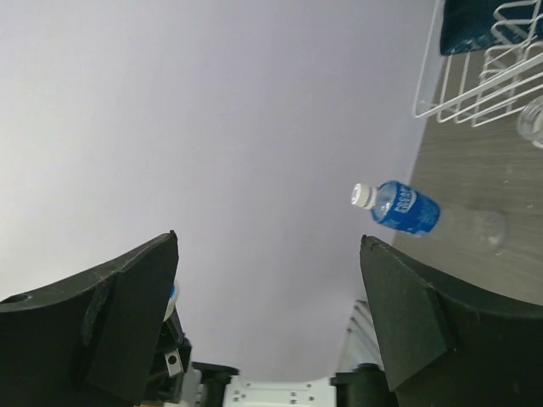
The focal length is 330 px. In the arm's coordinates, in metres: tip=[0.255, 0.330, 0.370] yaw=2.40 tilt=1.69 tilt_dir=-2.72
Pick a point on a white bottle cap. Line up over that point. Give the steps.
White bottle cap: pixel (365, 194)
Spot straight below the gripper: right of the image
Offset right in the image ≈ -0.051 m
Offset up in the image ≈ 0.257 m
Image right, in the arm's axes = (cos(yaw), sin(yaw)) = (cos(2.40), sin(2.40)) = (-0.737, 0.675)
Image up, in the arm's axes = (-sin(yaw), cos(yaw)) = (-0.675, -0.737)
Move = offset right * image right + offset up * image up = -0.051 * (-0.737, 0.675) + 0.257 * (-0.675, -0.737) = (-0.136, -0.224) m
Goal = tip + move = (0.255, 0.330) + (-0.136, -0.224) = (0.119, 0.106) m
Distance to move = sqrt((-0.136)^2 + (-0.224)^2) = 0.262 m
Lined up already (within 0.02 m)? 0.262 >= 0.02, so no
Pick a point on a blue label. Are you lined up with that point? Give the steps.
Blue label: pixel (413, 214)
Spot straight below the gripper: right of the image
Offset right in the image ≈ -0.050 m
Offset up in the image ≈ 0.237 m
Image right, in the arm's axes = (cos(yaw), sin(yaw)) = (cos(2.40), sin(2.40)) = (-0.737, 0.675)
Image up, in the arm's axes = (-sin(yaw), cos(yaw)) = (-0.675, -0.737)
Move = offset right * image right + offset up * image up = -0.050 * (-0.737, 0.675) + 0.237 * (-0.675, -0.737) = (-0.123, -0.208) m
Goal = tip + move = (0.255, 0.330) + (-0.123, -0.208) = (0.132, 0.122) m
Distance to move = sqrt((-0.123)^2 + (-0.208)^2) = 0.242 m
Lined up (within 0.02 m)? 0.242 >= 0.02, so no
